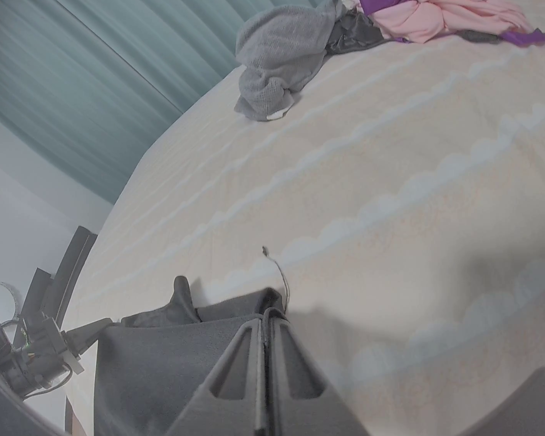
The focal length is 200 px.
1. closest to cam between pixel (430, 241) and pixel (327, 142)? Tell me briefly.
Going with pixel (430, 241).
2. How far apart are pixel (327, 232) and pixel (339, 164) in real space, point to point? Tell me briefly.
Somewhere around 5.9 cm.
3. distance camera pixel (220, 294)
Tell me briefly.
Looks like 15.1 cm.
4. Need depth of pixel (339, 164) from the camera. Tell me briefly.
Approximately 15.2 cm.
5. Checking: how far is pixel (327, 232) from my camera right now? Tell me briefly.
12.8 cm.
6. Which is closer to the camera if you compare pixel (101, 150) and pixel (234, 235)? Tell me briefly.
Closer: pixel (234, 235)
7. Pixel (220, 294) and pixel (234, 235): distance? Tell me briefly.
My estimate is 5.4 cm.
8. Measure how far pixel (430, 241) and pixel (101, 150) are from each other. Tell me briefly.
Around 234.0 cm, point to point.
